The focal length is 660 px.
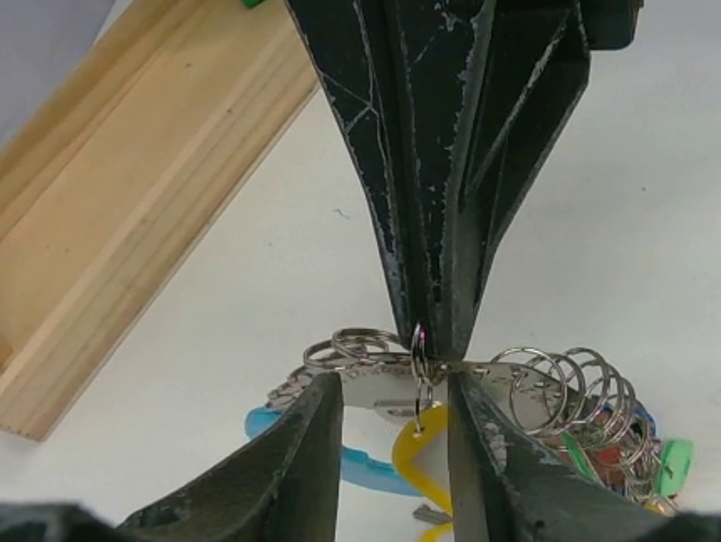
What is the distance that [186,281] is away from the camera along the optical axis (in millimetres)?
498

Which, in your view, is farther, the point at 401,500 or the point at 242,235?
the point at 242,235

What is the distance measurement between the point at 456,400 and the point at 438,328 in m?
0.02

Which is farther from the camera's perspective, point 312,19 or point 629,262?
point 629,262

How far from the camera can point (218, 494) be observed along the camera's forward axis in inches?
3.18

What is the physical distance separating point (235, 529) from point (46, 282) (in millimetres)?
558

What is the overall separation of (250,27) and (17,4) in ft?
0.92

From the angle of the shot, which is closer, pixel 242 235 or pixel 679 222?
pixel 679 222

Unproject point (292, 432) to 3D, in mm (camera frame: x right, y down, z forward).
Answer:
(-11, 26, 104)

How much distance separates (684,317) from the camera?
0.32 meters

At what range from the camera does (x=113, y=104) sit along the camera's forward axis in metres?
0.65

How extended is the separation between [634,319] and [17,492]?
0.43 metres

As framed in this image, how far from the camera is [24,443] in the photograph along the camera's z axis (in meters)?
0.49

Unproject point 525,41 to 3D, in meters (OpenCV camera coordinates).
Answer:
(0.035, -0.048, 0.136)

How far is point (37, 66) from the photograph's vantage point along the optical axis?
0.74m

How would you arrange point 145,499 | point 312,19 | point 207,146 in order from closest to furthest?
point 312,19 → point 145,499 → point 207,146

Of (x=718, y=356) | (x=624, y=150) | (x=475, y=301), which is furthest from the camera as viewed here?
(x=624, y=150)

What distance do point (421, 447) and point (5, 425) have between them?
401 mm

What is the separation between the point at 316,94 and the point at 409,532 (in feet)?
1.16

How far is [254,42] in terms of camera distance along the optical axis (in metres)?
0.61

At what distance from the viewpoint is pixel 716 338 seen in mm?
311

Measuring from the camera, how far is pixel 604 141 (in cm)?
39.6

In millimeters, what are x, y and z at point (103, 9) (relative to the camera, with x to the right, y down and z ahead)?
(-307, -313, 815)
